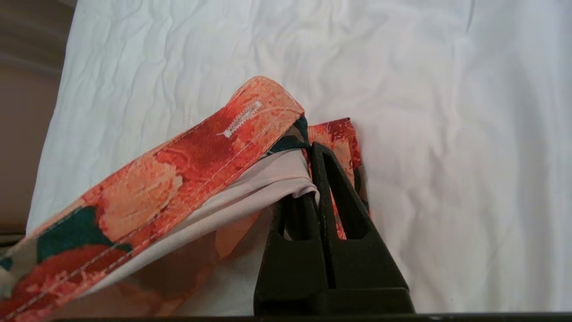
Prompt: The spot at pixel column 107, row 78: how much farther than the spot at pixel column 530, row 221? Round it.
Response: Approximately 37 centimeters.

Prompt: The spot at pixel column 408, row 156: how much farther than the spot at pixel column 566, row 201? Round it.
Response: Approximately 5 centimeters.

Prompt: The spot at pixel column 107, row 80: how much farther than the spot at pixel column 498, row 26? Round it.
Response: Approximately 34 centimeters.

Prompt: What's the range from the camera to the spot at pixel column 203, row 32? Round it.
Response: I'd estimate 40 centimeters.

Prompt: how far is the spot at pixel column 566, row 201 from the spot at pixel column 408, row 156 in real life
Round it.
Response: Roughly 10 centimeters.

